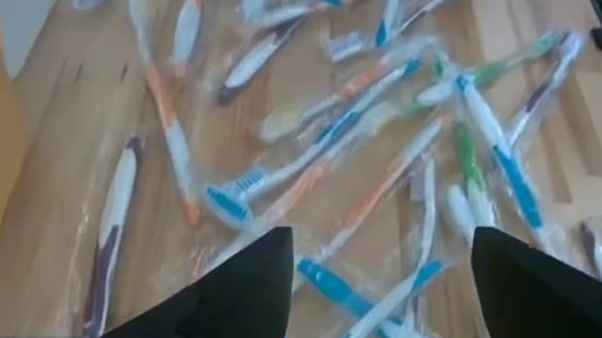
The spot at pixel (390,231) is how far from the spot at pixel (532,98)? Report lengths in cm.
About 17.9 cm
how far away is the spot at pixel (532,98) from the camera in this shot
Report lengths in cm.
About 35.3 cm
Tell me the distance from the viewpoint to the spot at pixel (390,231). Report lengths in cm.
About 27.6 cm
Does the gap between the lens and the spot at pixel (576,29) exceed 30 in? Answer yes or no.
No
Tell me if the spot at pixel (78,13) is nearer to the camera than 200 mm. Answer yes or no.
No
